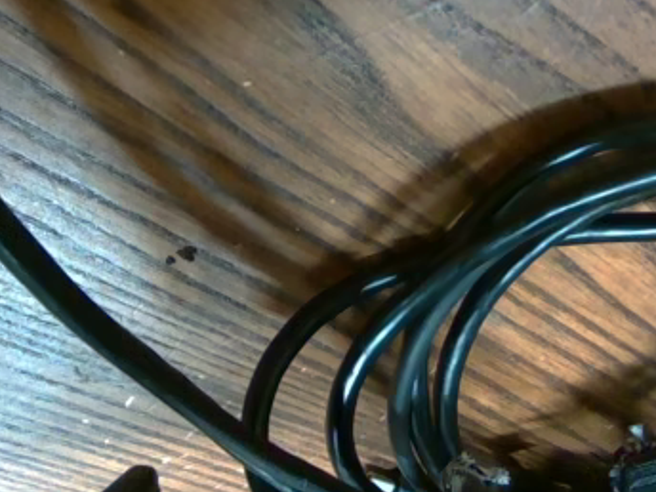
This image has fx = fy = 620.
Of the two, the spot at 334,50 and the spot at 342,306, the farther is the spot at 342,306.
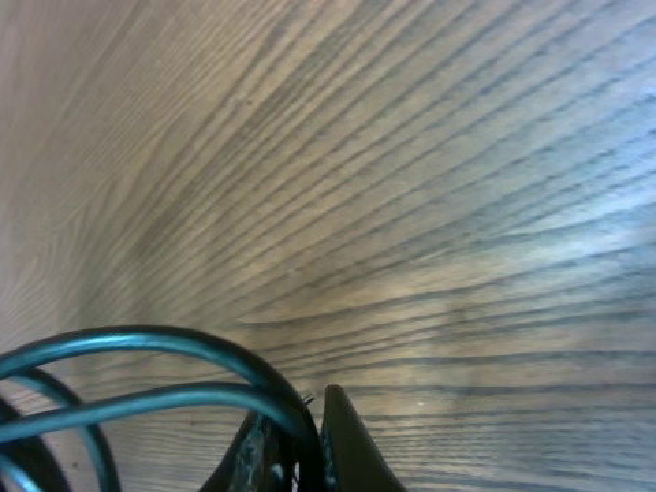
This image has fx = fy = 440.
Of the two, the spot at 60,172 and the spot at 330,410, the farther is the spot at 60,172.
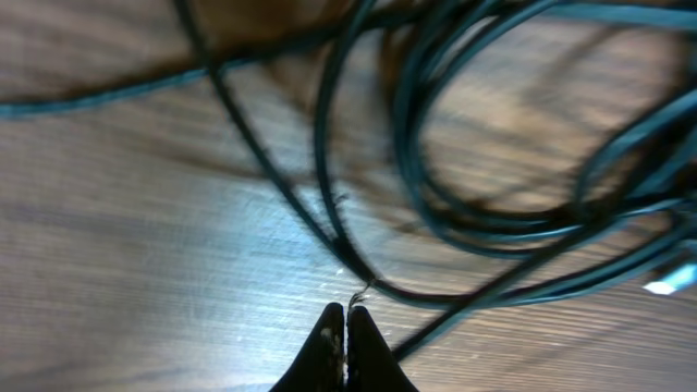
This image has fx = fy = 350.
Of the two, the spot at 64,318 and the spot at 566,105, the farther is the spot at 64,318.
